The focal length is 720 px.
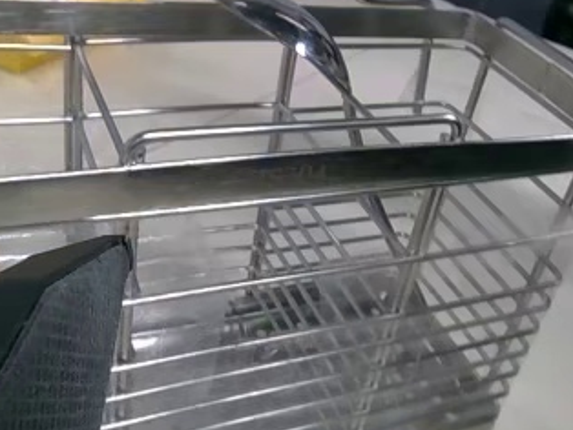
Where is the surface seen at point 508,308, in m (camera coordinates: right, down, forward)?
(0.068, 0.029, 0.218)

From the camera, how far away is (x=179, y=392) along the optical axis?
0.189 metres

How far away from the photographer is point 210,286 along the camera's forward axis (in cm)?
17.1

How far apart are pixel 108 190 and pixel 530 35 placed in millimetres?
151

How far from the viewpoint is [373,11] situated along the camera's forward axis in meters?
0.228

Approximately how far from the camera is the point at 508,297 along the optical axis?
21.6cm

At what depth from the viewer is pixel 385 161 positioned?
158 mm

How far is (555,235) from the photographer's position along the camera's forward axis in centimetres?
20.8

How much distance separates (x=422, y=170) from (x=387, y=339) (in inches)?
2.51

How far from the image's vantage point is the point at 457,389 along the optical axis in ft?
0.771

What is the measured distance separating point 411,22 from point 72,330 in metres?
0.186

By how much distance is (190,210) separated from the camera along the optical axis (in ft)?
0.483

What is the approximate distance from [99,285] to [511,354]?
0.176m

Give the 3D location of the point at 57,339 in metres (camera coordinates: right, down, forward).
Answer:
(-0.024, 0.013, 0.076)

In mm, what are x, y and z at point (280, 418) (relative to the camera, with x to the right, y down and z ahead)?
(-2, 60, 212)

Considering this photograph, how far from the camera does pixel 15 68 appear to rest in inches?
18.13

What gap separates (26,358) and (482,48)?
0.205 meters

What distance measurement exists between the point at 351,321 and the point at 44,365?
0.440 ft
